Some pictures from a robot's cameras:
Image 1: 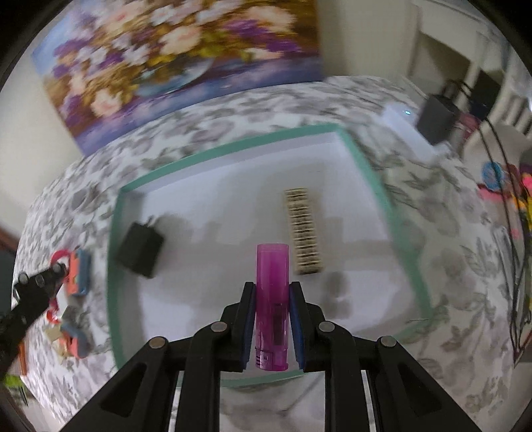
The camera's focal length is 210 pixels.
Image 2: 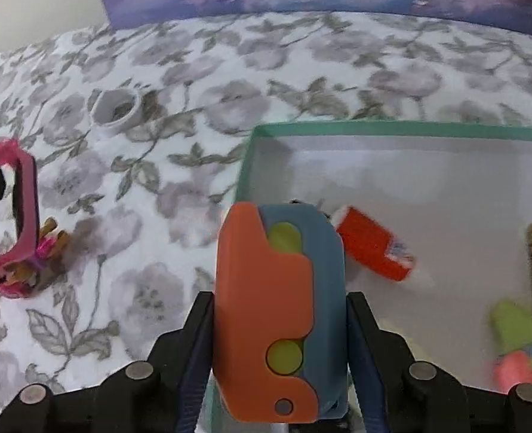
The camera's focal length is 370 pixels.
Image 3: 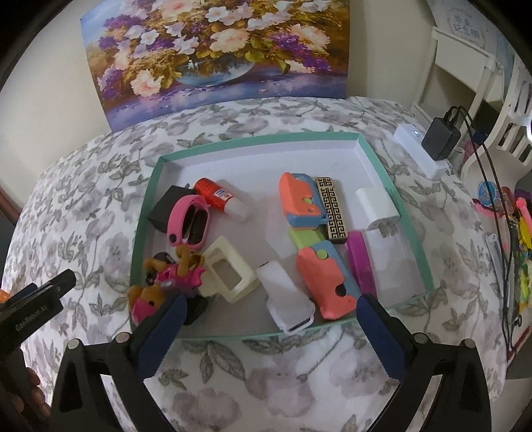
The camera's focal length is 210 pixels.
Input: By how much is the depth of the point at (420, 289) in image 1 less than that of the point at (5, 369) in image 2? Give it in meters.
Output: 0.096 m
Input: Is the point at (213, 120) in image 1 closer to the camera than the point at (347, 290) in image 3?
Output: no
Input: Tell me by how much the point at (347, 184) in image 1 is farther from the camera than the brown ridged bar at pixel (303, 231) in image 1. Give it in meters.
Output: about 0.031 m
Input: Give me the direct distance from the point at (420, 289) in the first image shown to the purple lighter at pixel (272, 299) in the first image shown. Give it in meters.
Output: about 0.128 m
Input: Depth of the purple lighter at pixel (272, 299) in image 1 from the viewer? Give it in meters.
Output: about 0.113 m
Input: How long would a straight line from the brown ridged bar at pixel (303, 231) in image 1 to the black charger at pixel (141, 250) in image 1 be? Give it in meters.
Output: about 0.156 m
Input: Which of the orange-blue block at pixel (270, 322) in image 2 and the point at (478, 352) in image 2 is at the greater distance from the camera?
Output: the point at (478, 352) in image 2
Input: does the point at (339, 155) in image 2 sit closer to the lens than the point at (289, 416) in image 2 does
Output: no
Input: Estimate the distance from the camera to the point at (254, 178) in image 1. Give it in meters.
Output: about 0.221 m
